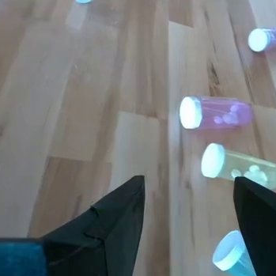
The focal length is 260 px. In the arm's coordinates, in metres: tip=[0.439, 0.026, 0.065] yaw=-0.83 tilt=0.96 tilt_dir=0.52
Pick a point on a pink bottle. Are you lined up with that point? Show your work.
Pink bottle: at (215, 112)
Going straight down, the gripper lands at: (153, 232)
Gap right in the picture ≈ 0.045 m
Gap up in the picture ≈ 0.097 m
Picture right, in the arm's axes = (cos(yaw), sin(yaw)) = (cos(-0.83), sin(-0.83)) = (0.675, -0.738)
Picture up, in the arm's axes = (-sin(yaw), cos(yaw)) = (0.738, 0.675)
Move = gap right × picture right + gap up × picture up = 0.045 × (0.675, -0.738) + 0.097 × (0.738, 0.675) = (0.102, 0.032) m
Goal = tip + move = (0.439, 0.026) + (0.102, 0.032) = (0.541, 0.058) m
Length of the move = √(0.102² + 0.032²) = 0.107 m
Lined up (within 0.02 m)? 0.107 ≥ 0.02, so no
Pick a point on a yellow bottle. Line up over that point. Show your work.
Yellow bottle: at (240, 165)
Going straight down, the gripper lands at: (153, 232)
Gap right in the picture ≈ 0.065 m
Gap up in the picture ≈ 0.052 m
Picture right, in the arm's axes = (cos(yaw), sin(yaw)) = (cos(-0.83), sin(-0.83)) = (0.675, -0.738)
Picture up, in the arm's axes = (-sin(yaw), cos(yaw)) = (0.738, 0.675)
Move = gap right × picture right + gap up × picture up = 0.065 × (0.675, -0.738) + 0.052 × (0.738, 0.675) = (0.082, -0.013) m
Goal = tip + move = (0.439, 0.026) + (0.082, -0.013) = (0.521, 0.013) m
Length of the move = √(0.082² + (-0.013)²) = 0.083 m
Lined up to begin with (within 0.02 m)? 0.083 ≥ 0.02, so no
